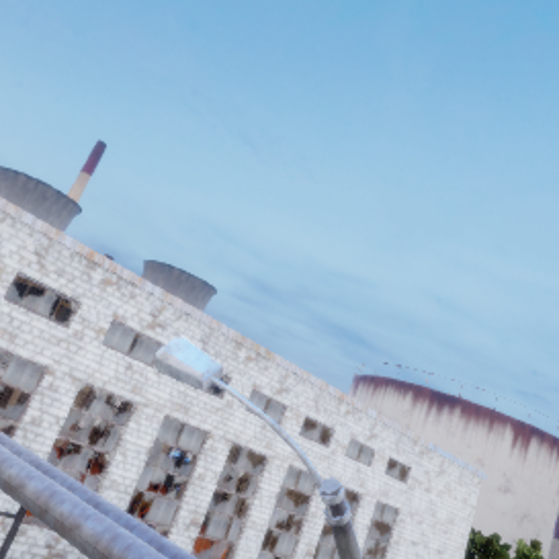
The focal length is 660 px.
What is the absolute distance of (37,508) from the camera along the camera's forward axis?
38.3 feet

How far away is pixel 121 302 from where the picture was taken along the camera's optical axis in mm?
26631

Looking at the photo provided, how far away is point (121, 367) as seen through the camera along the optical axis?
27.1 meters

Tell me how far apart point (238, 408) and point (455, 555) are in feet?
85.5

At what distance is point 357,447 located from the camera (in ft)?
158

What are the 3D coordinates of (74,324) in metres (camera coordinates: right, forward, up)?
(-7.75, 25.24, -1.51)

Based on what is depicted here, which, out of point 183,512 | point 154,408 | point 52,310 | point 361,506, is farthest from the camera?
point 52,310

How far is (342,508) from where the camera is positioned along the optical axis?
7.81 meters

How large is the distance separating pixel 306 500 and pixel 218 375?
103 ft

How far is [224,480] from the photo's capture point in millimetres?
54067

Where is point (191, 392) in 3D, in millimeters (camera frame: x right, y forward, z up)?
(-3904, 29955, -4680)

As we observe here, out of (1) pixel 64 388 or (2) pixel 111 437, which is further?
(2) pixel 111 437

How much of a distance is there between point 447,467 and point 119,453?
27.6 metres

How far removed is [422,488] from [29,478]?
37.4 meters

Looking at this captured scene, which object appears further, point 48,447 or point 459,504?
point 459,504

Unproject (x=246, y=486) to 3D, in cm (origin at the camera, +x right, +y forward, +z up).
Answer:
(-253, 5254, -1499)

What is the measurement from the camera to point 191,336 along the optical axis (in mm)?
29530

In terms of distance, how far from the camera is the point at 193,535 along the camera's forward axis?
31136 millimetres

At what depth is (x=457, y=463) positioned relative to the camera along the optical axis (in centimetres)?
4828

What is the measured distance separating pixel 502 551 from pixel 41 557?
2346 inches

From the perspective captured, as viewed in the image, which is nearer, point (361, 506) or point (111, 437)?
point (361, 506)

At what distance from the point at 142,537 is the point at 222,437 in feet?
67.3

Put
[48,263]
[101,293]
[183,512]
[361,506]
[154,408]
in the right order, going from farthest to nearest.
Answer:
1. [361,506]
2. [183,512]
3. [154,408]
4. [101,293]
5. [48,263]
